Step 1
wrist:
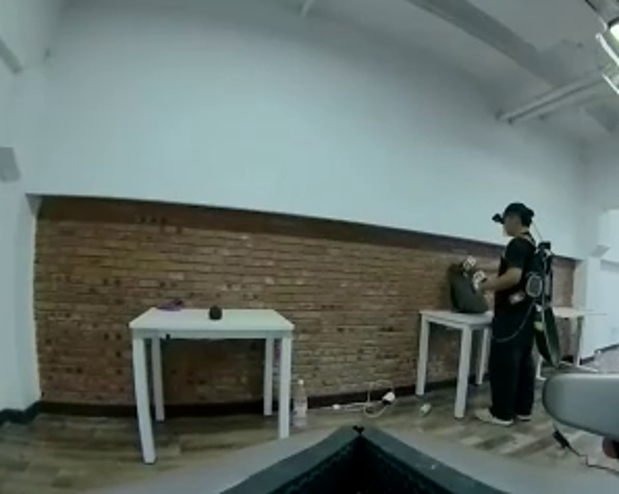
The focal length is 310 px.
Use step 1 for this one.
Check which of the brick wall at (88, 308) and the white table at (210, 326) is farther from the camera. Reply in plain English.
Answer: The brick wall sits farther back.
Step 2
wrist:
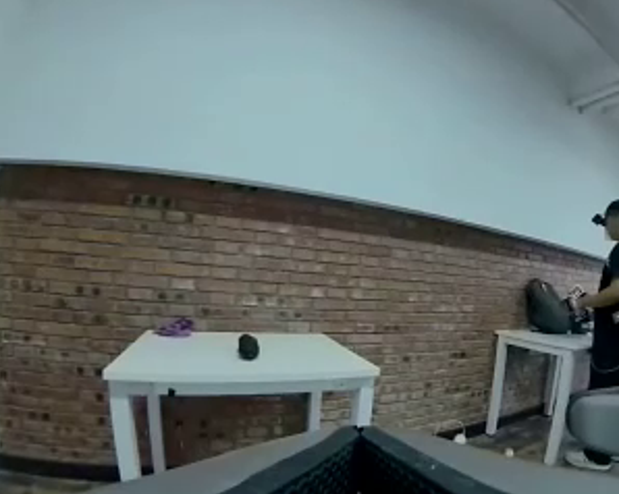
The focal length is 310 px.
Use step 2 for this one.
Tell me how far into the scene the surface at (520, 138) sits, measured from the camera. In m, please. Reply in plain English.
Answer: About 1.91 m from the camera.
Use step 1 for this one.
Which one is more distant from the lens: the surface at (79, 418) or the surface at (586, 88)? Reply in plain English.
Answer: I'd go with the surface at (586, 88).
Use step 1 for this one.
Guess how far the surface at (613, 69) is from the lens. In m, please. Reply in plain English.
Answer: Roughly 1.70 m from the viewpoint.
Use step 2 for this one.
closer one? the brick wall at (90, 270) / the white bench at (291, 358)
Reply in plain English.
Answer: The white bench, I think.
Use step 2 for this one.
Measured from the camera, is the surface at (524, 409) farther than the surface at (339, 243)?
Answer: Yep
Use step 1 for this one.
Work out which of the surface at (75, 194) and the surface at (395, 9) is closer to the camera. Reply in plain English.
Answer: The surface at (75, 194) is nearer.
